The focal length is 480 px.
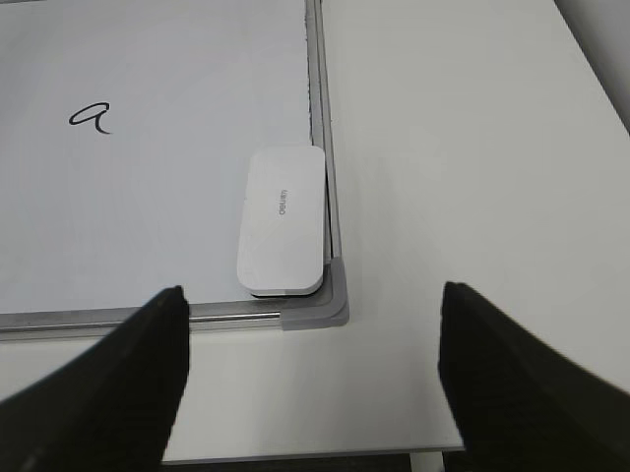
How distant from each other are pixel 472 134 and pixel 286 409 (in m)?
0.285

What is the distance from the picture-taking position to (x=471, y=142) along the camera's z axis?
43.2cm

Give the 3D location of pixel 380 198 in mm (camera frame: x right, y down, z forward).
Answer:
(53, -17, 401)

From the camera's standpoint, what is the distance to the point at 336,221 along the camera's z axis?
0.383m

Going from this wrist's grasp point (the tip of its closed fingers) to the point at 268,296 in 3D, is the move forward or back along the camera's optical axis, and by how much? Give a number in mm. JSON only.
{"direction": "forward", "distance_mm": 210}

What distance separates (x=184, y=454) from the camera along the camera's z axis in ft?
0.970

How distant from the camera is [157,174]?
0.421m

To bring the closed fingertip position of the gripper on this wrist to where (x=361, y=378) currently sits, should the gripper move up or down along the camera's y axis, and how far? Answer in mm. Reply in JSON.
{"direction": "down", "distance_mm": 79}

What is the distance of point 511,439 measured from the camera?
8.5 cm

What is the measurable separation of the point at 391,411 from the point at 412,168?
0.666ft

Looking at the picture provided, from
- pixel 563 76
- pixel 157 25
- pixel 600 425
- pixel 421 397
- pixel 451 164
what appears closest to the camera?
pixel 600 425

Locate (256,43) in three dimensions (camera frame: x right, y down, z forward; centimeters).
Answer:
(-6.5, -18.7, 52.0)

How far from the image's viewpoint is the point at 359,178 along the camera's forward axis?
1.358 ft

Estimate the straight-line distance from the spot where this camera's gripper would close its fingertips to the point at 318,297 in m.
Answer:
0.219

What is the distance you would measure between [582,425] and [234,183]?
36.7cm

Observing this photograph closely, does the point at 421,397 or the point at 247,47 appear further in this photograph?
the point at 247,47

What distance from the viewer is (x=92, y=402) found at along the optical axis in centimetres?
7.1

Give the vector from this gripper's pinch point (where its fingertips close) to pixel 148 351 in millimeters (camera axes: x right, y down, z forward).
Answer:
(-31, 0, -29)

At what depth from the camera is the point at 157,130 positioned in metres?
0.452

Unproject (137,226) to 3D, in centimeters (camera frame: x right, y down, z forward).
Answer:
(-14.5, 0.7, 39.0)

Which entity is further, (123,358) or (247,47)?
(247,47)

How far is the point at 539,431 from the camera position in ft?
0.245

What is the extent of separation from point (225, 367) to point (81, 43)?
1.344 ft

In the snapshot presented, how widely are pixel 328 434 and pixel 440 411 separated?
0.071m

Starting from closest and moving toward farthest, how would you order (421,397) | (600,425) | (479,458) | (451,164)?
(600,425) → (479,458) → (421,397) → (451,164)

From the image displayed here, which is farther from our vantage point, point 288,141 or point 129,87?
point 129,87
